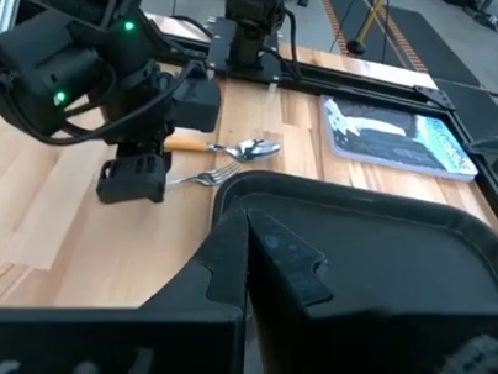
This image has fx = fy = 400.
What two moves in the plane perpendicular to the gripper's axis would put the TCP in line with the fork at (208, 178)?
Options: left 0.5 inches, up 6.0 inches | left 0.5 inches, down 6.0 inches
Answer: left 0.5 inches, down 6.0 inches
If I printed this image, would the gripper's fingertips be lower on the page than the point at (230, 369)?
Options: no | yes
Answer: no
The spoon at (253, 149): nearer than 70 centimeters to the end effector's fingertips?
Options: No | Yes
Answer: Yes
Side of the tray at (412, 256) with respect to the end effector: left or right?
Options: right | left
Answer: right
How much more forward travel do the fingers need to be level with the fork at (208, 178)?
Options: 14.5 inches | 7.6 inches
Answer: 14.5 inches
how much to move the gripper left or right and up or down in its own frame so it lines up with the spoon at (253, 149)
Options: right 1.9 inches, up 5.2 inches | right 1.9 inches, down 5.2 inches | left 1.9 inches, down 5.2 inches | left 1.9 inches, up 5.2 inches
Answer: right 1.9 inches, down 5.2 inches
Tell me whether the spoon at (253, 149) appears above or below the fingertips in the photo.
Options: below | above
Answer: above
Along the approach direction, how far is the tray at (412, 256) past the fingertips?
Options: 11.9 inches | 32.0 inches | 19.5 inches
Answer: 11.9 inches
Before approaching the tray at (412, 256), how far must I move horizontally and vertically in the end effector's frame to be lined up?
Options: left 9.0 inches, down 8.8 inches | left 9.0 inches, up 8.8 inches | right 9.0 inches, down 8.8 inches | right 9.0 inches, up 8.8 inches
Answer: right 9.0 inches, down 8.8 inches
